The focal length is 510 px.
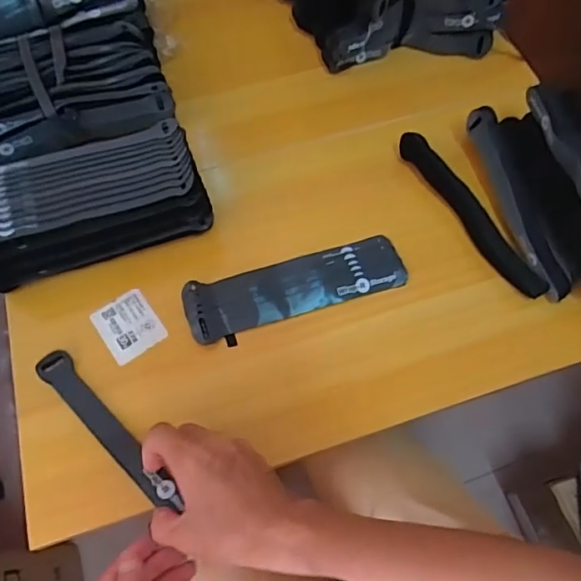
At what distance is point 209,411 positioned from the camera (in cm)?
42.8

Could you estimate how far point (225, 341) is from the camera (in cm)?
44.8

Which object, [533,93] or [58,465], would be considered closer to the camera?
[58,465]

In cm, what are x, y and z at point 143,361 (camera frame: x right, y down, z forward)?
(-12.6, 6.1, 44.1)

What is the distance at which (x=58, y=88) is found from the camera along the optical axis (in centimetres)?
46.9

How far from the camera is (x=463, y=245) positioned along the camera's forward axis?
0.503m

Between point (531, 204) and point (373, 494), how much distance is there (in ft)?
1.002

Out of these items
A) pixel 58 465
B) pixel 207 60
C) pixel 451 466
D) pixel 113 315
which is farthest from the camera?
pixel 451 466

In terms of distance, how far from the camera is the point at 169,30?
24.16 inches

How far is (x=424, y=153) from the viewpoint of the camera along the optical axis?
0.502 meters

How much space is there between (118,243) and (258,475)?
0.818ft

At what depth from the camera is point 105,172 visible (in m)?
0.445

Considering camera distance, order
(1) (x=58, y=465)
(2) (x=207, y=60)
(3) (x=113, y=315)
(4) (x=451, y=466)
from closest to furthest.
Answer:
(1) (x=58, y=465) < (3) (x=113, y=315) < (2) (x=207, y=60) < (4) (x=451, y=466)

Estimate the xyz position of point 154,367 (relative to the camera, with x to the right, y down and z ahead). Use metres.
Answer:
(-0.116, 0.066, 0.438)

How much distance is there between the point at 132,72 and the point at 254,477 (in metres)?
0.379

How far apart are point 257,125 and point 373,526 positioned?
422mm

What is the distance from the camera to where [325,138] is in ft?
1.851

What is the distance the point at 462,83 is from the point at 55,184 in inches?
17.20

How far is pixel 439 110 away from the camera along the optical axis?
55.7 cm

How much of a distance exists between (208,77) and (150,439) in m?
0.410

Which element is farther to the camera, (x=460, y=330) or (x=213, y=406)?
(x=460, y=330)

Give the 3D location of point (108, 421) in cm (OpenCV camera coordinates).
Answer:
(-14.8, 10.6, 41.6)

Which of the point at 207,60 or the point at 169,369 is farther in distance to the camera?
the point at 207,60
